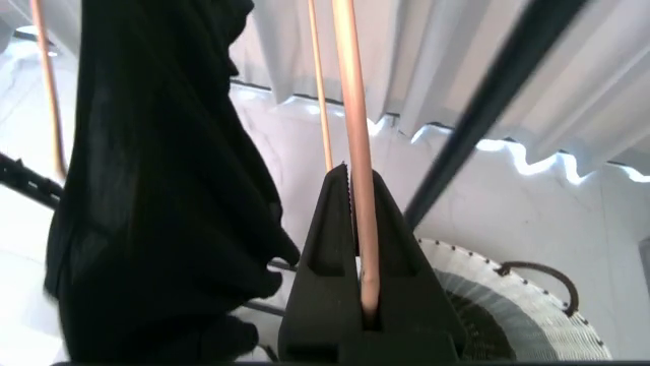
| depth to the spot at pixel (x=416, y=60) (centimeters) | 104.8 |
| the spot at pixel (x=268, y=24) z-depth (centimeters) | 105.3 |
| depth at the spot at pixel (x=590, y=186) (centimeters) | 121.8 |
| the spot at pixel (x=131, y=50)–the spot at pixel (x=590, y=186) distance (centimeters) | 150.2 |
| deeper object, the spot at pixel (x=131, y=50) vs the spot at pixel (x=11, y=214) | spot at pixel (x=11, y=214) |
| the spot at pixel (x=536, y=97) z distance from camera (centimeters) | 103.1 |
| lens-to-spot at pixel (x=427, y=144) distance (centimeters) | 129.3 |
| real distance the spot at pixel (x=416, y=60) to the spot at pixel (x=11, y=214) (centimeters) | 152.5 |
